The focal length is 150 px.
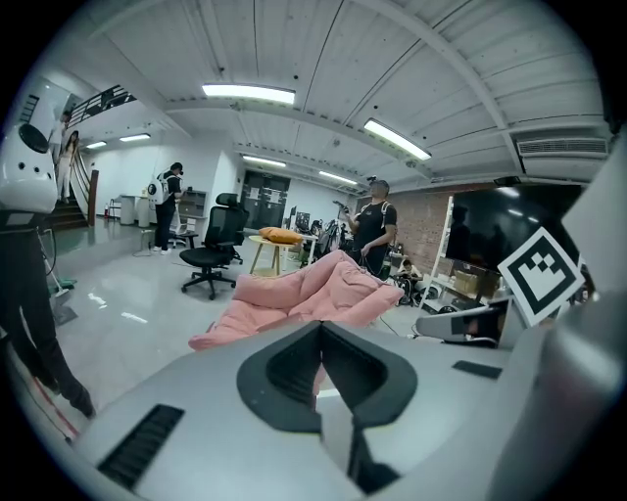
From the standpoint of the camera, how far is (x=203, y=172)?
9.283 ft

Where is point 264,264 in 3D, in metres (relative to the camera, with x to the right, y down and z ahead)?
(-0.999, 0.281, 2.700)

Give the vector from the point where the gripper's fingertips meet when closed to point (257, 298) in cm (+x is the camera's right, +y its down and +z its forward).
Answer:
(-37.1, 24.6, 73.0)

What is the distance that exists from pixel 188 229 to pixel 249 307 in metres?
3.23

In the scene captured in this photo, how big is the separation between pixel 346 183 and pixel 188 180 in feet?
15.32

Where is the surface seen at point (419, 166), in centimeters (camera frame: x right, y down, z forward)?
(236.3, -191.7, 274.2)

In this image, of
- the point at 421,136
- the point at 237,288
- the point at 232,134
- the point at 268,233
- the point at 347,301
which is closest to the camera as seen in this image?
the point at 347,301

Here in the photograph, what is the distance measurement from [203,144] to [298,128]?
7.970 feet

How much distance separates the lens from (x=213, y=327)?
106.3 cm

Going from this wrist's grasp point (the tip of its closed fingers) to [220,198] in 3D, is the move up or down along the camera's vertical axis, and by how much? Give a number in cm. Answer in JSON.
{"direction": "up", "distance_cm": 74.7}

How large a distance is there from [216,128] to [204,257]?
3.53 metres

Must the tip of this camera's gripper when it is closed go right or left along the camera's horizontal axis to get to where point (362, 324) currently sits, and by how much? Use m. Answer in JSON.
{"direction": "right", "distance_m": 0.134}

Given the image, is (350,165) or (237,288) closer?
(237,288)

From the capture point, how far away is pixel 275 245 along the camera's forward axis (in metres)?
1.56

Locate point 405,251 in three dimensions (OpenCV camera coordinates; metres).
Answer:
(2.294, 0.054, 3.530)

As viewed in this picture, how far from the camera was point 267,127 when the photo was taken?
263.4cm

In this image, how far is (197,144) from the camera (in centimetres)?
262.0

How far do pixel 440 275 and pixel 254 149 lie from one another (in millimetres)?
5425

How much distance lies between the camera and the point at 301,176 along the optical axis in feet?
15.95

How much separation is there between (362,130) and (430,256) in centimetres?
299.0

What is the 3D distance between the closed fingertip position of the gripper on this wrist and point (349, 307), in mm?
531

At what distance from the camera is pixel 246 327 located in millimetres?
700

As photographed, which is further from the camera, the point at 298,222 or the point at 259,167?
the point at 259,167

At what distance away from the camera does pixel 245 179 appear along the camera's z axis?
15.129 feet

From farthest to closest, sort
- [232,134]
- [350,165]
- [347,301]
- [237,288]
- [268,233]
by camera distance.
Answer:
[350,165] > [232,134] > [268,233] > [237,288] > [347,301]

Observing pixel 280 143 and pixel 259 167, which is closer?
pixel 280 143

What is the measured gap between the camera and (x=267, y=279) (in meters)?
0.91
